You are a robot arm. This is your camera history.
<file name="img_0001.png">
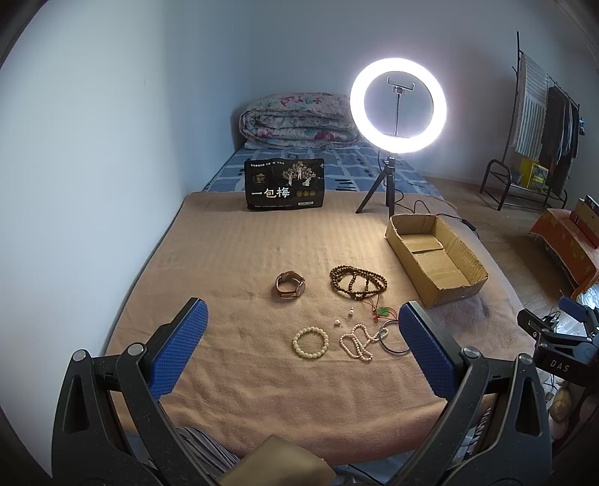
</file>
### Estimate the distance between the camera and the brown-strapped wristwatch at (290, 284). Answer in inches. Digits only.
18.5

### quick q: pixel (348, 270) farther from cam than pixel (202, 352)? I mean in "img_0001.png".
yes

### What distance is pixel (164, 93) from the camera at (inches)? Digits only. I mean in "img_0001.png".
19.6

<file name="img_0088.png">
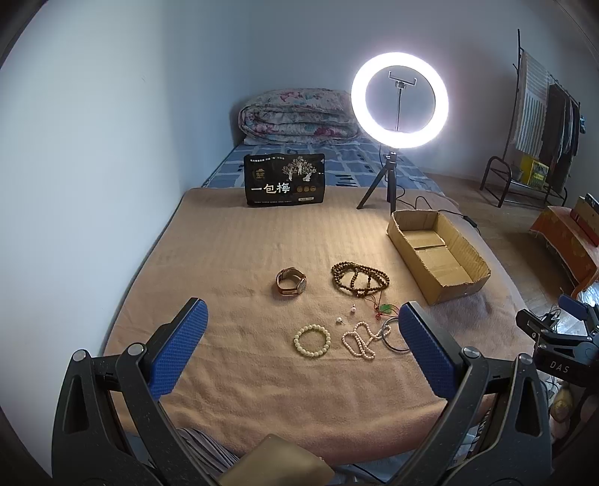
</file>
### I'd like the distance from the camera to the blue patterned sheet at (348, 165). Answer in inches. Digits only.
40.8

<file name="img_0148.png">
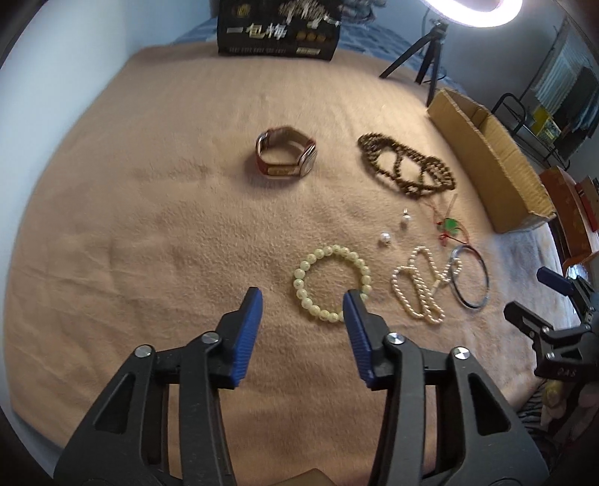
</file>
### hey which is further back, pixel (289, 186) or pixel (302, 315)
pixel (289, 186)

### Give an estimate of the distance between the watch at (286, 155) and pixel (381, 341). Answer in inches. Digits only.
7.7

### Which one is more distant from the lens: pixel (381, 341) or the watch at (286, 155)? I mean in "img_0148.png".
watch at (286, 155)

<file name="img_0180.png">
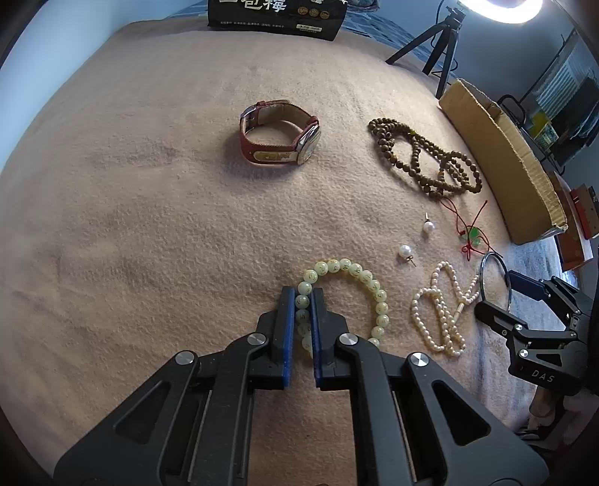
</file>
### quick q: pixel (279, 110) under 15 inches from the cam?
yes

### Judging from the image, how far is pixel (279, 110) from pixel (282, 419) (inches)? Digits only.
8.2

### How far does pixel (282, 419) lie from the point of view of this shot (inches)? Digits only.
3.7

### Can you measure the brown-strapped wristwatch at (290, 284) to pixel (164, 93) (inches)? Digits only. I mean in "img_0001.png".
25.6

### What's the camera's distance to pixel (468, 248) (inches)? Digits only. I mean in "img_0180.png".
6.5

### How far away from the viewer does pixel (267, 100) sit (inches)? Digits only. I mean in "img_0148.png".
10.5

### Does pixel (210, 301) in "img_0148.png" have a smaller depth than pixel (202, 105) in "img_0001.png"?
yes

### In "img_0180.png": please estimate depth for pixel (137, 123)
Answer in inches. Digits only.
5.7

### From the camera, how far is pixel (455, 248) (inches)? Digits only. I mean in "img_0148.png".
8.1

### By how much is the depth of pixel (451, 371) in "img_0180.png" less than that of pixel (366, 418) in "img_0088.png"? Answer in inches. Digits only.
5.1

